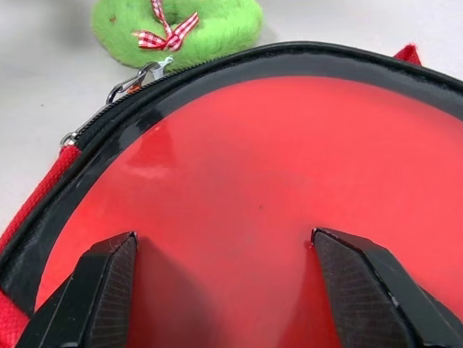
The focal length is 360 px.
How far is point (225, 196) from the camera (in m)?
0.114
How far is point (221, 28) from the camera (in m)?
0.164
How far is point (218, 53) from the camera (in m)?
0.164
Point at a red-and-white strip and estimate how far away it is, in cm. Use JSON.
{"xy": [150, 41], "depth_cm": 15.9}
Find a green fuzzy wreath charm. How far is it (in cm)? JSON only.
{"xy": [195, 28], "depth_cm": 16.3}
